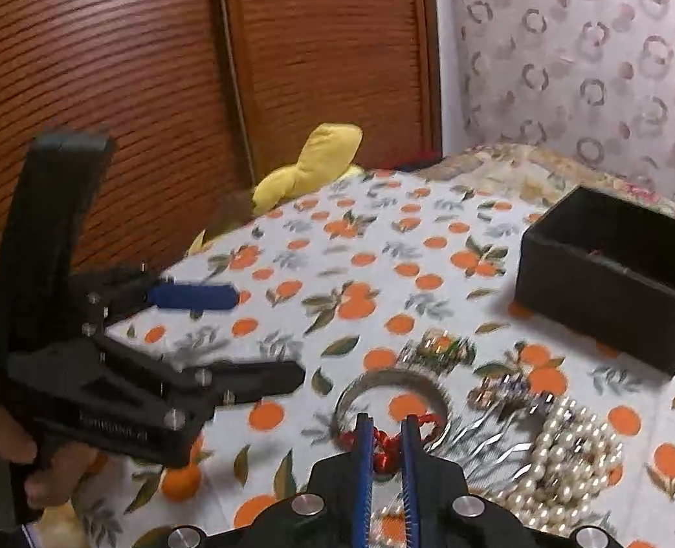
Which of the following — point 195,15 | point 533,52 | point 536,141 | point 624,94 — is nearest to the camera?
point 195,15

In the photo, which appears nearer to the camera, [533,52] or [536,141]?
[533,52]

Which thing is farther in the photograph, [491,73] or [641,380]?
[491,73]

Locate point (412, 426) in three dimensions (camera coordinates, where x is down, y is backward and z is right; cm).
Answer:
(4.4, -10.8, 2.1)

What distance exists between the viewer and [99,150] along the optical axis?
115mm

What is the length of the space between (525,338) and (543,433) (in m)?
0.087

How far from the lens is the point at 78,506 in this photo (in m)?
0.168

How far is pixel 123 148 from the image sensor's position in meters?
0.710

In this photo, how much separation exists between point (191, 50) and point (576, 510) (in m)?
0.958

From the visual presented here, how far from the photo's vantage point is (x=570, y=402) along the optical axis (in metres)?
0.174

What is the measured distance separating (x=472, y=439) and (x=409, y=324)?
0.318ft

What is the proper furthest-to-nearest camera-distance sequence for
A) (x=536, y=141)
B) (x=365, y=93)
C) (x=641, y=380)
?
(x=536, y=141)
(x=365, y=93)
(x=641, y=380)

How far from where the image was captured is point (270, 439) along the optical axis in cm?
20.0

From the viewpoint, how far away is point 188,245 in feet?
2.926

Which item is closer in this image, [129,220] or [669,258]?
[669,258]

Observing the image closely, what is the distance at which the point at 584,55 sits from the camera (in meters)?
1.495

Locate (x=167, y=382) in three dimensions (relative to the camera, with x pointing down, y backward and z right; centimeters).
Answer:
(3.6, -12.8, -6.1)

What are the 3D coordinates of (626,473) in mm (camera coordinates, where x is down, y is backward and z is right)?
(95, -139, 141)

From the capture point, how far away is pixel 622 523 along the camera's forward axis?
0.119m

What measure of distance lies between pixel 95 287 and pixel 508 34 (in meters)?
2.270

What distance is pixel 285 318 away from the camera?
0.288 m

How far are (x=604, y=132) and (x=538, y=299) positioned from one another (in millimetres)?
1974

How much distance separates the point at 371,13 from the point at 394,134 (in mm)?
412
